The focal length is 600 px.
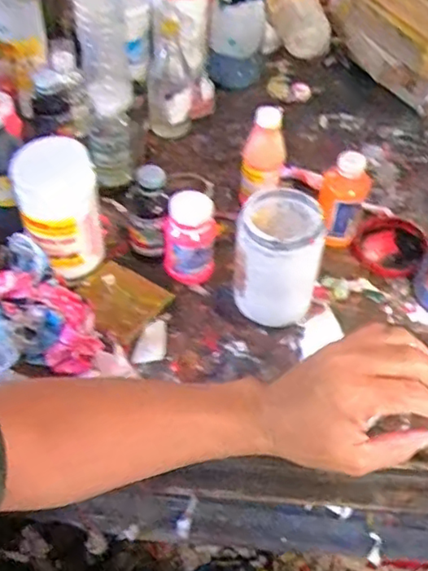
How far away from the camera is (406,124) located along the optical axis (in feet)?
3.52

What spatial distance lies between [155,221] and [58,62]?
39.2 centimetres

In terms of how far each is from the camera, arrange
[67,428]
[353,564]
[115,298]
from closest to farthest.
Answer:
[67,428] < [115,298] < [353,564]

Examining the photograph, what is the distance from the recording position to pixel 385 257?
2.724 ft

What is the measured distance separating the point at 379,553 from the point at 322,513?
122 mm

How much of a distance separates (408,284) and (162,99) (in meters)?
0.48

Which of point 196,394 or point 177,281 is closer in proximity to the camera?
point 196,394

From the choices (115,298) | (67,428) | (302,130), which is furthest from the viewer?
(302,130)

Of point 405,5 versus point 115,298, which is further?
point 405,5

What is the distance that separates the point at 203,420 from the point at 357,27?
918 mm

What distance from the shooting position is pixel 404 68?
3.489ft

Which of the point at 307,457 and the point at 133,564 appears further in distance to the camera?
the point at 133,564

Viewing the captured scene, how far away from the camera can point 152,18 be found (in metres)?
1.05

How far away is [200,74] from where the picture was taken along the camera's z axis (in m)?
1.12

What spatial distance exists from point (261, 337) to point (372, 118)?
0.56 meters

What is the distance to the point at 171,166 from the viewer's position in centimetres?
98.4

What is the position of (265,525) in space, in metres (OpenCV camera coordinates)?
(0.066, 0.309, 0.753)

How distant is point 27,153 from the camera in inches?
27.48

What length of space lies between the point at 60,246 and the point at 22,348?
5.48 inches

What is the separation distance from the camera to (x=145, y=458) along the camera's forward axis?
0.45 m

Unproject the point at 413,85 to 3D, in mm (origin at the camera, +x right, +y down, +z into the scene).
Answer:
(346, -344, 1081)

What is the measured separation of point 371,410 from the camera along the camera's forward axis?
0.42 metres

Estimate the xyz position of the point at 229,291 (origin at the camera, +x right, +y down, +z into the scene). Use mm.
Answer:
(19, 8, 771)
